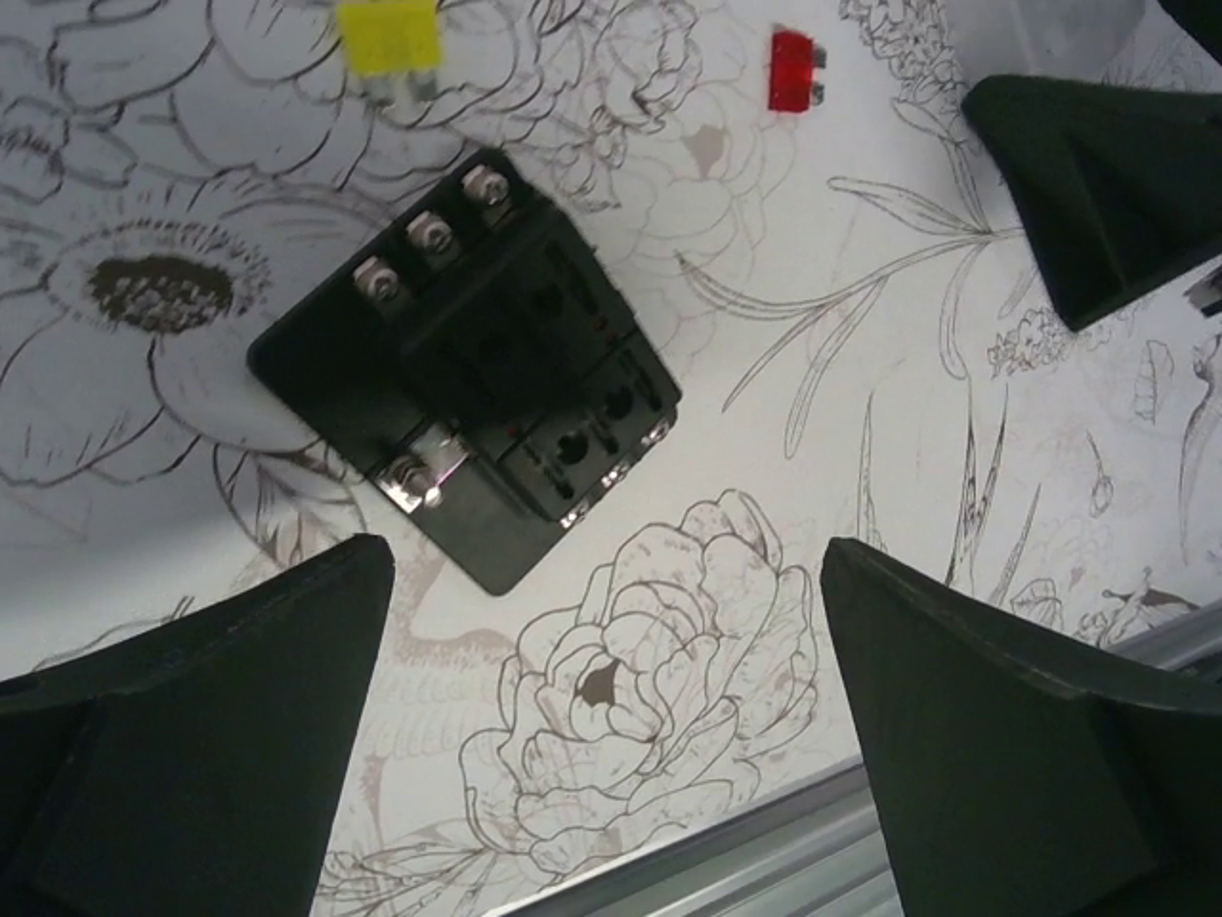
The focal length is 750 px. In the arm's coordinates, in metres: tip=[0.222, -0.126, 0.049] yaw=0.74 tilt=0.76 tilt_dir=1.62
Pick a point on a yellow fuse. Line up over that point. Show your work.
Yellow fuse: pixel (392, 35)
Spot straight below the gripper: (519, 503)
Offset right in the picture ~ -0.018 m
Offset up in the picture ~ 0.098 m
Picture right, in the arm's axes = (cos(yaw), sin(yaw)) = (cos(0.74), sin(0.74)) = (0.738, 0.674)
Picture up, in the arm's axes = (-sin(yaw), cos(yaw)) = (-0.674, 0.738)
Move = offset right * picture right + offset up * picture up = -0.018 * (0.738, 0.674) + 0.098 * (-0.674, 0.738) = (-0.079, 0.060) m
Target = tip + move = (0.222, -0.126) + (-0.079, 0.060) = (0.143, -0.066) m
Distance to move = sqrt((-0.079)**2 + 0.060**2) = 0.099 m
Lined up to begin with (within 0.02 m)? 0.099 >= 0.02, so no
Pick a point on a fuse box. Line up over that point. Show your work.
Fuse box: pixel (468, 363)
Spot straight below the gripper: (519, 503)
Offset right in the picture ~ -0.011 m
Offset up in the picture ~ 0.035 m
Picture right, in the arm's axes = (cos(yaw), sin(yaw)) = (cos(0.74), sin(0.74)) = (0.738, 0.674)
Picture up, in the arm's axes = (-sin(yaw), cos(yaw)) = (-0.674, 0.738)
Move = offset right * picture right + offset up * picture up = -0.011 * (0.738, 0.674) + 0.035 * (-0.674, 0.738) = (-0.032, 0.018) m
Target = tip + move = (0.222, -0.126) + (-0.032, 0.018) = (0.190, -0.108) m
Distance to move = sqrt((-0.032)**2 + 0.018**2) = 0.037 m
Lined up to begin with (within 0.02 m)? 0.037 >= 0.02, so no
